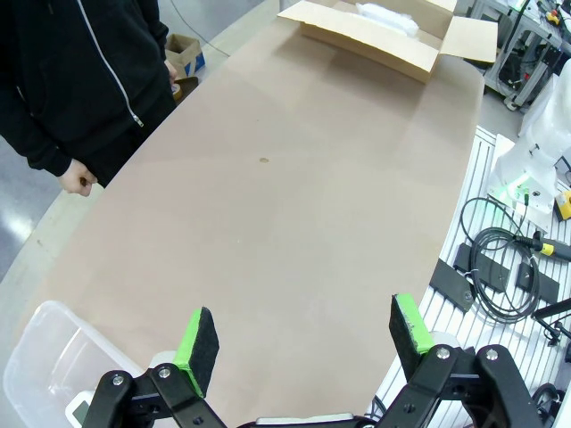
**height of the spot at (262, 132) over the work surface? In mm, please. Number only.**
0

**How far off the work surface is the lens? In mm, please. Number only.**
495

